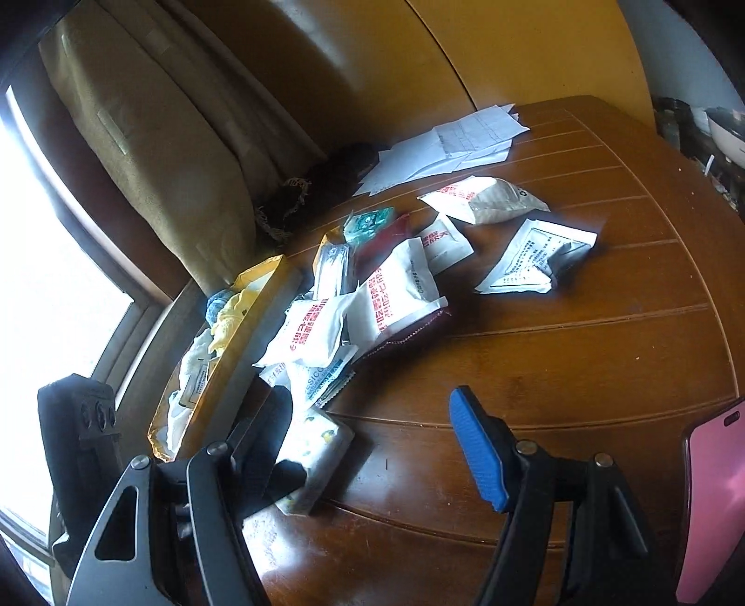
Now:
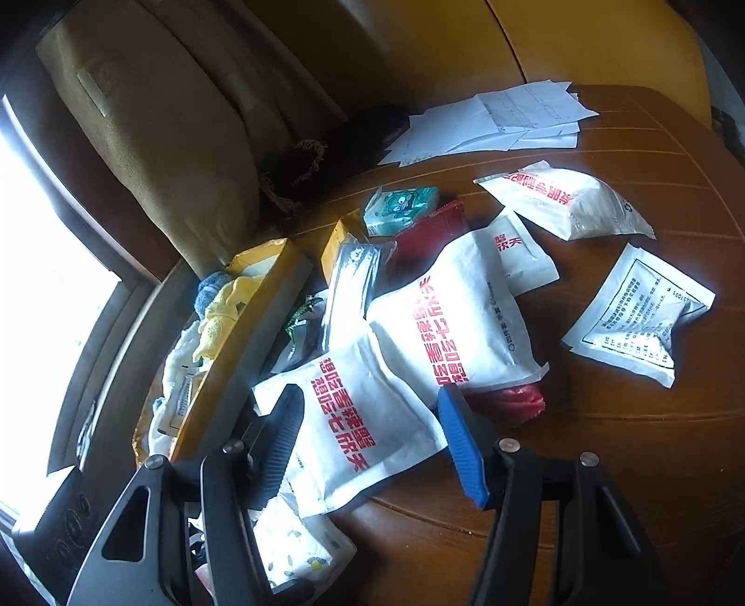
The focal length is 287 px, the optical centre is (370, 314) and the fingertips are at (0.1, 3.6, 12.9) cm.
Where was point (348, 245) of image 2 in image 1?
[327, 247]
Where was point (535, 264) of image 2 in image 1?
[455, 245]
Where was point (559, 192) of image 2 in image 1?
[473, 194]
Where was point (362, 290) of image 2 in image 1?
[338, 276]
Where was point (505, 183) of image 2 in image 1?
[438, 195]
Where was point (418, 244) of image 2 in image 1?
[377, 247]
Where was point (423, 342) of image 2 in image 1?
[372, 299]
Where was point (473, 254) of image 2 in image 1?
[404, 246]
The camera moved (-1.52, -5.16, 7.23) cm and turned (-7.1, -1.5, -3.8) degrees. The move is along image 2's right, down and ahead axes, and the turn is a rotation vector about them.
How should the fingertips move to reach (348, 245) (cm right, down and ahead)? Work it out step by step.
In image 1: (327, 247)
Lens distortion: small
With the camera's turn undone = (327, 247) rotated by (7.1, 1.5, 3.8) degrees = (339, 206)
Disparity in y = 206 - 245 = -39 px
Pixels from centre = 206 - 314 = -108 px
Depth = (focal length * move down - pixels from centre * move ahead) / disparity = (287 * (-5.16) - (-108) * 7.23) / (-39) = (-1480.92 - (-780.84)) / (-39) = -700.08 / (-39) = 18.0 cm
Right of the camera ≈ -1.5 cm
Down from the camera ≈ -4.4 cm
From the fingertips = (right, down, depth) - fingertips = (-1.5, -4.4, 18.0) - (0.1, 3.6, 12.9) = (-1.6, -8.0, 5.1) cm
Between the fingers? no
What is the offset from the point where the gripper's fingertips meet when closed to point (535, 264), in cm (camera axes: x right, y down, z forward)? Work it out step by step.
In image 1: (455, 245)
Lens distortion: too large to triangulate
Estimated depth ≈ 15.2 cm
Right of the camera ≈ 10.0 cm
Down from the camera ≈ -3.0 cm
From the fingertips = (right, down, depth) - fingertips = (10.0, -3.0, 15.2) - (0.1, 3.6, 12.9) = (9.9, -6.6, 2.3) cm
Between the fingers? no
